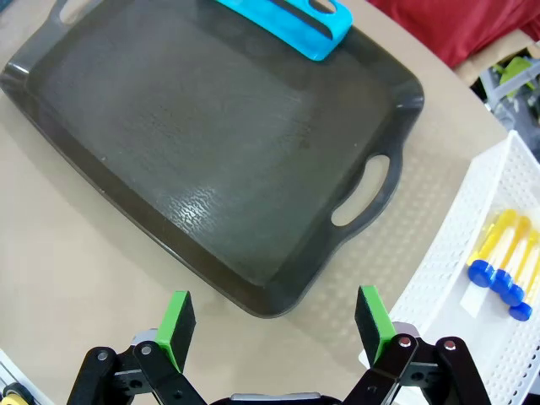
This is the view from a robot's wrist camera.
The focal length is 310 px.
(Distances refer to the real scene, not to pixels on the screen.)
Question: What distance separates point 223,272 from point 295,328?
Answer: Straight line: 8.3 centimetres.

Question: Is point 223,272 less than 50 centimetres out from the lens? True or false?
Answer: True.

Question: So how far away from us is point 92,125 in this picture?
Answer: Approximately 24.9 centimetres.

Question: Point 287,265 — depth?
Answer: That's 25.9 centimetres.

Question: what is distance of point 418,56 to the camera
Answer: Somewhere near 32.5 centimetres.

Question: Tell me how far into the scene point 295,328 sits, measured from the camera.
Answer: The depth is 25.7 centimetres.

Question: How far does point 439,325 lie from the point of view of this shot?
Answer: Point 439,325 sits about 27.7 centimetres away.

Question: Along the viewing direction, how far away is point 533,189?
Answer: It's about 26.8 centimetres away.

